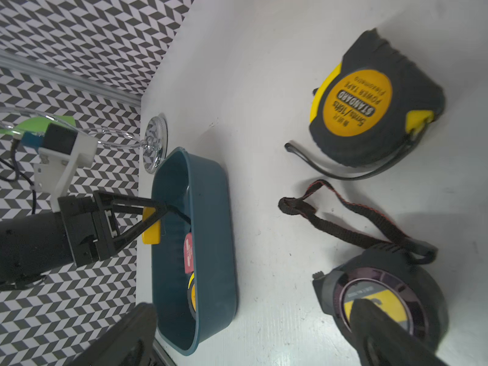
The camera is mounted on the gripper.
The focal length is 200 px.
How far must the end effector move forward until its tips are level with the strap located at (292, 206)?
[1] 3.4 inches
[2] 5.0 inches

[1]

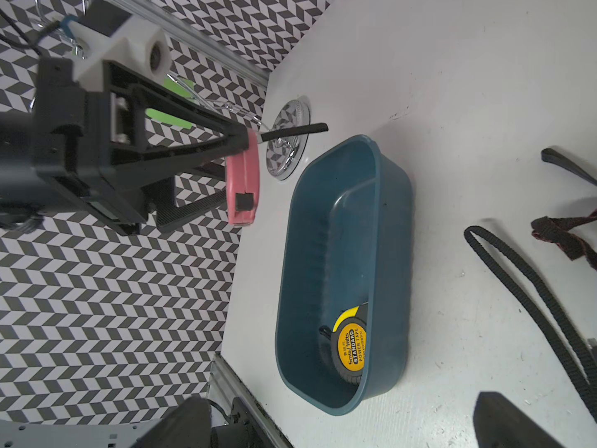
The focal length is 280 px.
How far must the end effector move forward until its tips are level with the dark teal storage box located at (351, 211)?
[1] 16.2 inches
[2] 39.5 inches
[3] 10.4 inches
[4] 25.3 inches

[3]

